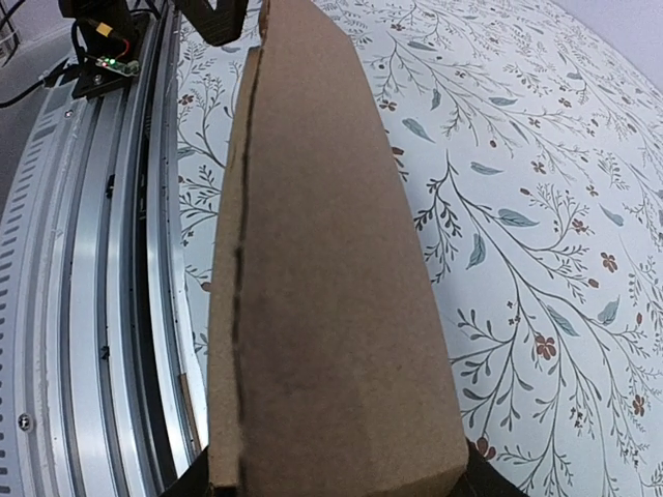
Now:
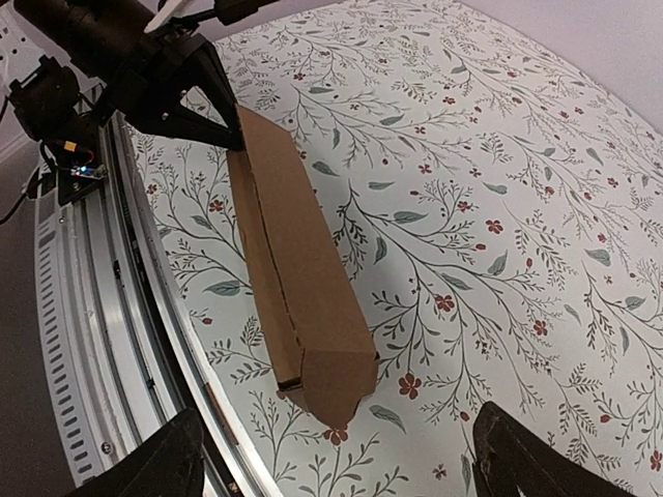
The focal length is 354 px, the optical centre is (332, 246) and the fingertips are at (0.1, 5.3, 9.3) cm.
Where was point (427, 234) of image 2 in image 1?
[536, 248]
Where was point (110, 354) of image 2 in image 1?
[65, 295]
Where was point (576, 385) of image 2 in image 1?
[656, 485]
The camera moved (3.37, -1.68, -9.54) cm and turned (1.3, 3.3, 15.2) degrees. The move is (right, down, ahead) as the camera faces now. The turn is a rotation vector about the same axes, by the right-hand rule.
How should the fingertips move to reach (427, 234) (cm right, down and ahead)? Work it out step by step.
Same point in image 1: (536, 248)
Lens distortion: too large to triangulate
Depth ≈ 31.0 cm
Right of the camera ≈ 8.5 cm
Down from the camera ≈ -1.1 cm
From the fingertips = (right, down, depth) - fingertips = (8.5, -1.1, 31.0) - (0.1, 5.3, 9.3) = (8.4, -6.4, 21.7) cm
Between the fingers? no
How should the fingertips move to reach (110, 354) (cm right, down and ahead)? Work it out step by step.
Same point in image 1: (65, 295)
Lens distortion: large, but it has little effect on this depth
Corrected for the turn = (65, 295) rotated by (-1.3, -3.3, -15.2) degrees = (55, 380)
Parallax in x = 55 - 110 = -55 px
Pixels from centre = 55 - 332 = -277 px
Depth = (focal length · move right - pixels from centre · move ahead) / parallax = (354 · 3.37 - (-277) · (-9.54)) / (-55) = (1192.98 - 2642.58) / (-55) = -1449.6 / (-55) = 26.4 cm
Right of the camera ≈ -20.0 cm
Down from the camera ≈ 9.7 cm
From the fingertips = (right, down, depth) - fingertips = (-20.0, 9.7, 26.4) - (0.1, 5.3, 9.3) = (-20.1, 4.4, 17.1) cm
Between the fingers? no
